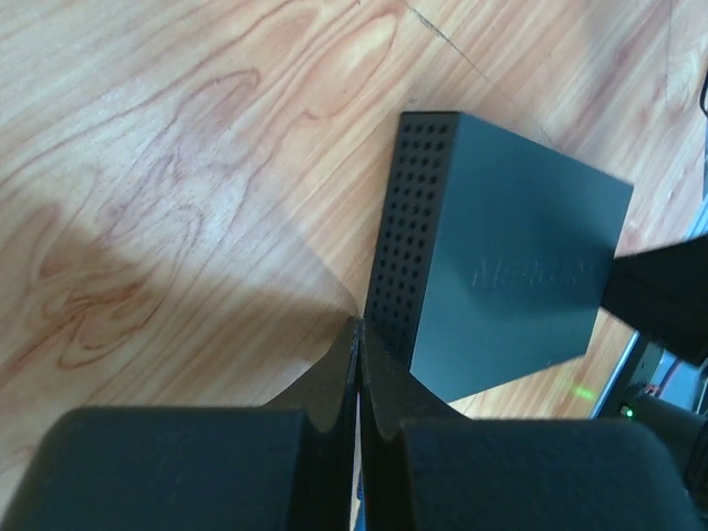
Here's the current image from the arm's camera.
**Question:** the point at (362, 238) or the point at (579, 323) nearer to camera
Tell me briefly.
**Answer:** The point at (362, 238), by the look of it.

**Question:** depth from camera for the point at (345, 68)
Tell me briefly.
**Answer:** Depth: 0.124 m.

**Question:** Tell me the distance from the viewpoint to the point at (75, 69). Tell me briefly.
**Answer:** Maybe 0.084 m.

